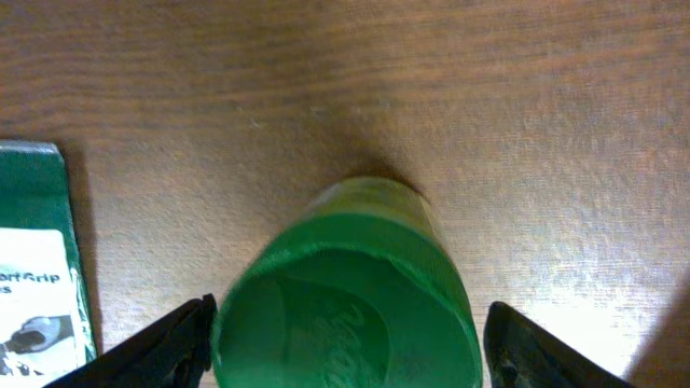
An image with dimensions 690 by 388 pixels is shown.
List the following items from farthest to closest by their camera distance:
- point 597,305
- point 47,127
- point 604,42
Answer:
point 47,127 → point 597,305 → point 604,42

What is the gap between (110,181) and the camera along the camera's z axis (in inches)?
7.09

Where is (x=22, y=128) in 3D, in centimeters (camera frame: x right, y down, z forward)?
(-16.7, -3.3, 18.1)

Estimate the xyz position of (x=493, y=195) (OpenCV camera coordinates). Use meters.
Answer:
(0.065, 0.001, 0.150)

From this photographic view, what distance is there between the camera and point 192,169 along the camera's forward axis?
0.171 meters

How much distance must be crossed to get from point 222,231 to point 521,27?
0.524ft

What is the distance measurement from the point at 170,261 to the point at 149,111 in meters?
0.077

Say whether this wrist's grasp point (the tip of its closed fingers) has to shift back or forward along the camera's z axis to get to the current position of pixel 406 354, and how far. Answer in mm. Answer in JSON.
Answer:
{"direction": "back", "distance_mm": 17}

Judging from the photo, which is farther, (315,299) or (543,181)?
(543,181)

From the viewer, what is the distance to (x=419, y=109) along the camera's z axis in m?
0.147

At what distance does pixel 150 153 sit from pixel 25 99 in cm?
7.2

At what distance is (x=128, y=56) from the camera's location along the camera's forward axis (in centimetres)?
16.4

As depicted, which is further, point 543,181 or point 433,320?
point 543,181

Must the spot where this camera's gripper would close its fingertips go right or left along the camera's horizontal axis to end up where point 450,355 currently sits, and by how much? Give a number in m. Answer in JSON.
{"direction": "right", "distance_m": 0.024}

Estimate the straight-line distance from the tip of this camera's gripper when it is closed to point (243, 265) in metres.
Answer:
0.098

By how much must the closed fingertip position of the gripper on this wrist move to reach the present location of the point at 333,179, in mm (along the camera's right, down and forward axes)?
(-4, -41, 65)

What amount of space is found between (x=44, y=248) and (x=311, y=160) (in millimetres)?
153

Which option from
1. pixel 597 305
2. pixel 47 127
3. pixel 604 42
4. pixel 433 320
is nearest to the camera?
pixel 433 320

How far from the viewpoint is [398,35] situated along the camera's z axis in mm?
142

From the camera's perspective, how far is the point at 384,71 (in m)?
0.146

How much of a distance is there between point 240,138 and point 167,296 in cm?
9.9

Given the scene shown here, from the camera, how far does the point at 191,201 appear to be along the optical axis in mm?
175

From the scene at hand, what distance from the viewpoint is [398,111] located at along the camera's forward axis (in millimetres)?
149

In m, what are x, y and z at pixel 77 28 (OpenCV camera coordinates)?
(-0.126, -0.078, 0.165)

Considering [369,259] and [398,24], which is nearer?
[369,259]

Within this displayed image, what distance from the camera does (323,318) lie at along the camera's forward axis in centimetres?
8.0
